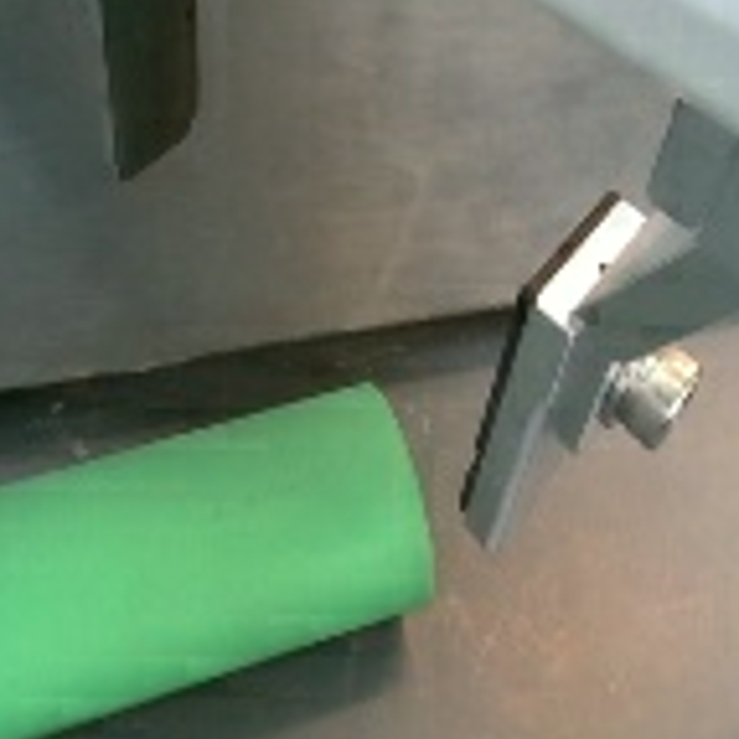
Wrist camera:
What's the camera's distance to pixel [147, 462]?
16.4 centimeters
how far between pixel [147, 462] and pixel [276, 266]
6.0 centimeters
For this photo, is pixel [710, 235] or pixel [281, 219] closer to the camera?
pixel [710, 235]
